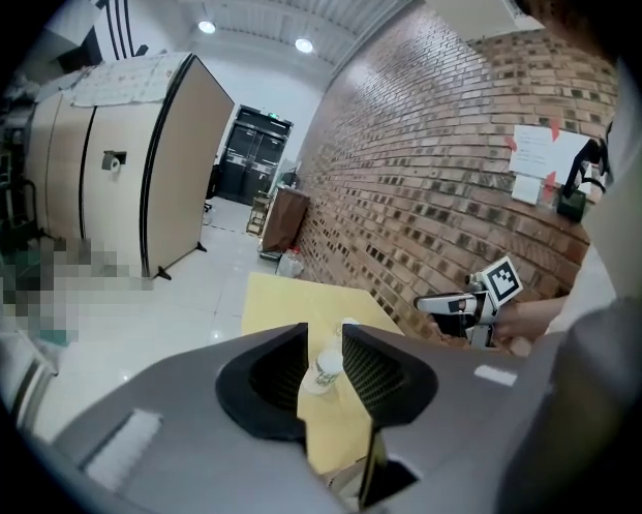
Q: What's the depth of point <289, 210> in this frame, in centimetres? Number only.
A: 187.1
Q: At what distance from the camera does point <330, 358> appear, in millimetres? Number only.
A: 283
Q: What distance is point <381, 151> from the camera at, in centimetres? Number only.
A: 93.1
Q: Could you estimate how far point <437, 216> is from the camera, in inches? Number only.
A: 21.5
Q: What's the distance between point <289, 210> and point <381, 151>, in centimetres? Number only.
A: 125.8
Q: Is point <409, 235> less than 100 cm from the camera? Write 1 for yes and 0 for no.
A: 1
